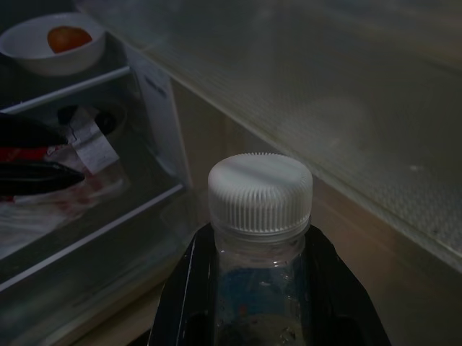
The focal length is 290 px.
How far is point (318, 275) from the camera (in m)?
0.072
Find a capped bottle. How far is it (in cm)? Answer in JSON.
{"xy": [260, 216], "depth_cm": 6.9}
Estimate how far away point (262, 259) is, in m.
0.074
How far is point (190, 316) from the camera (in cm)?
6.3
